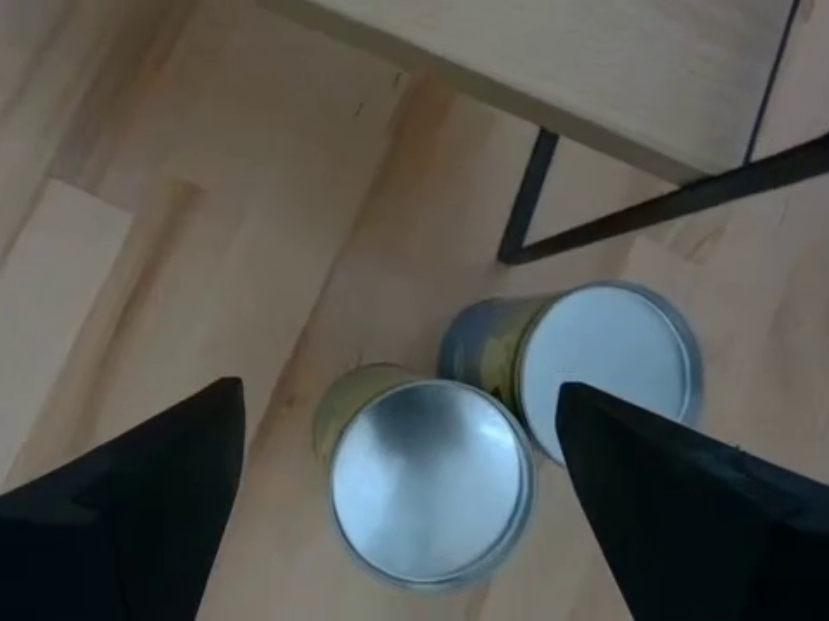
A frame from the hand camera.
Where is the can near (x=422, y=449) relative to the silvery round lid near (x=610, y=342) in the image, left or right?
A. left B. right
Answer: A. left
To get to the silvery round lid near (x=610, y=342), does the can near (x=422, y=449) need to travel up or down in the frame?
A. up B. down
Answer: A. up
